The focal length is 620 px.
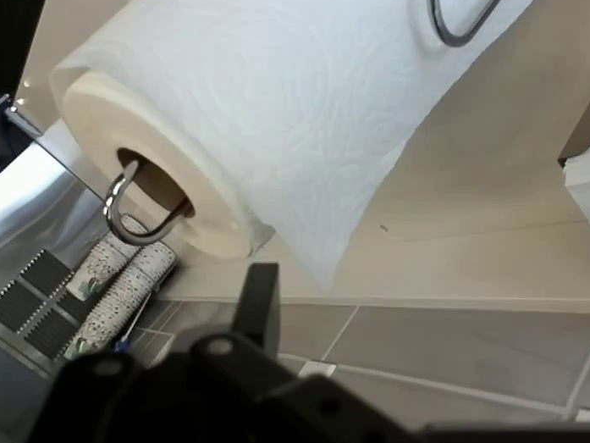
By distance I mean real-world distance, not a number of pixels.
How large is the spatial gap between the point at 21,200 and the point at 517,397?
140.2 cm

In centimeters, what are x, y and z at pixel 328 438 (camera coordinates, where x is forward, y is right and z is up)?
(8.4, 0.5, -2.9)

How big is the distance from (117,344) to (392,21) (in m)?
1.500

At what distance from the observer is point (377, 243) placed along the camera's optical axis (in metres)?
0.935

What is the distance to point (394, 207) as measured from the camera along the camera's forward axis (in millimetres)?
826

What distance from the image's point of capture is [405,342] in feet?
2.370

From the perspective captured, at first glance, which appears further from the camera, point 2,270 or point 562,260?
point 2,270

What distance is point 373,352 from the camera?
75.7 centimetres

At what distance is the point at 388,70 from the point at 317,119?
1.86 inches

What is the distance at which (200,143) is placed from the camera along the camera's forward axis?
0.725 ft

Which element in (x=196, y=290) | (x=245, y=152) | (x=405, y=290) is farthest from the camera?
(x=196, y=290)

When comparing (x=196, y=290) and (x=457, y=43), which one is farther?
(x=196, y=290)

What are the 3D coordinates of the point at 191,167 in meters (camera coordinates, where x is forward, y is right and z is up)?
(0.228, -0.037, 0.020)

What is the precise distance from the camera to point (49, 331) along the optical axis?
1.592 m

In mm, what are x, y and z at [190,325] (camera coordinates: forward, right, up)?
(1369, -227, -228)

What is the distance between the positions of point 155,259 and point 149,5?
4.759 feet

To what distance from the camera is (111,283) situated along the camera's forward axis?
1.622m

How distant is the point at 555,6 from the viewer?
0.456 meters

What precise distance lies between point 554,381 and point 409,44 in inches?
14.41

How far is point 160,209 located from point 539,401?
1.258 feet

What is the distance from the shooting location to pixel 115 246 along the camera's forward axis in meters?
1.611

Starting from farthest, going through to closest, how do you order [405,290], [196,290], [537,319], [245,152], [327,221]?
[196,290] → [405,290] → [537,319] → [327,221] → [245,152]

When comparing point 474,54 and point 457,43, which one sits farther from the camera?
point 474,54
